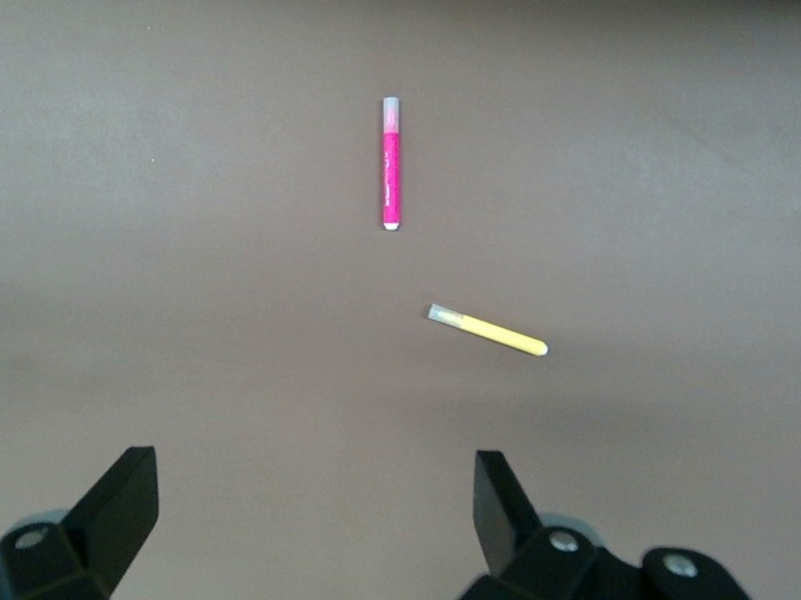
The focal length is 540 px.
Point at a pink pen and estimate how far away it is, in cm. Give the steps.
Pixel: (390, 105)
Opposite edges: (391, 96), (391, 229)
Size in pixels = 229 - 96 = 133 px
Actual size ≈ 13.4 cm
Distance = focal length · actual size / size in pixels = 540 · 13.4 / 133 = 54.4 cm
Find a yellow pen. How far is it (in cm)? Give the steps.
Pixel: (455, 320)
Opposite edges: (429, 311), (548, 351)
Size in pixels = √((548 - 429)² + (351 - 311)²) = 126 px
Actual size ≈ 13.3 cm
Distance = focal length · actual size / size in pixels = 540 · 13.3 / 126 = 57.0 cm
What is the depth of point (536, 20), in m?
0.55
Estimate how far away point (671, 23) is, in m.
0.55
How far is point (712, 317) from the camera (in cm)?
57.7
